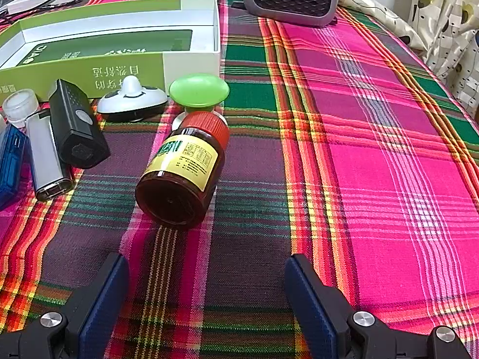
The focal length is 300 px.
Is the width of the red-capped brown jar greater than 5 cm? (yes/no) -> No.
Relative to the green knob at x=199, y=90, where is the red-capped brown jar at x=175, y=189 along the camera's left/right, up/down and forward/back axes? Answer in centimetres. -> Left 1 cm; down 5 cm; back 4 cm.
